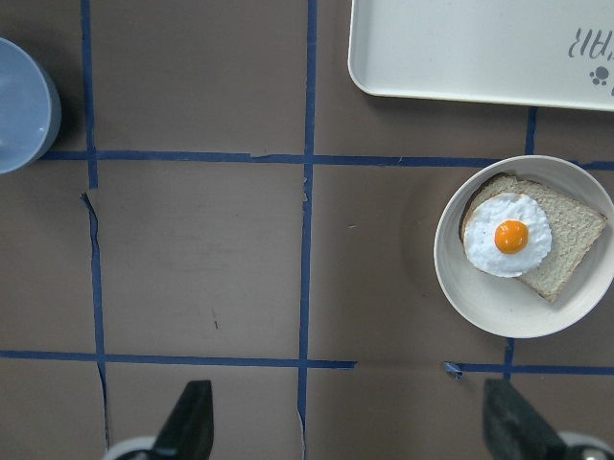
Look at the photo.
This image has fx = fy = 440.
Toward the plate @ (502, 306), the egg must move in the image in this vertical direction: down.
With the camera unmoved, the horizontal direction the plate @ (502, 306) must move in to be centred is left.
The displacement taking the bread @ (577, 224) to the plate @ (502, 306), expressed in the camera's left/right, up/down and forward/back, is 67 millimetres to the left, 93 millimetres down and 32 millimetres forward.
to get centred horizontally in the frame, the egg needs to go left.
